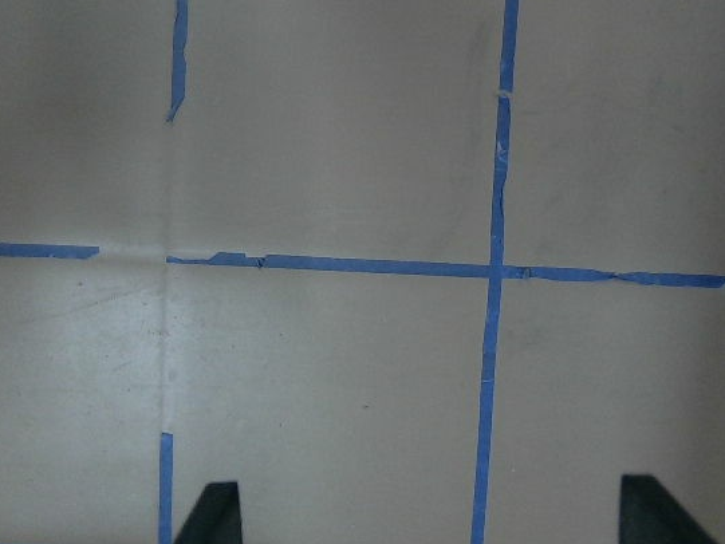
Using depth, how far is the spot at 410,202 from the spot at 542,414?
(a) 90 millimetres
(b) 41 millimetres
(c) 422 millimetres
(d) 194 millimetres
(d)
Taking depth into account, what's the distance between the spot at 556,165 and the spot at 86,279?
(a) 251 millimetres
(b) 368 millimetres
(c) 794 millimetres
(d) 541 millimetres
(b)
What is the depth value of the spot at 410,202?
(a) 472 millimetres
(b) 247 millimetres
(a)
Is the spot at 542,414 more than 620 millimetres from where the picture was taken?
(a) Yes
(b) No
(b)
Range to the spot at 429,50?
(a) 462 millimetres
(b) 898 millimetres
(a)
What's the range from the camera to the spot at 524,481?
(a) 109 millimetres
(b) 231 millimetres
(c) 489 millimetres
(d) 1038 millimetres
(c)
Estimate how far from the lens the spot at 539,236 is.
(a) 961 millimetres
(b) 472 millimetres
(b)
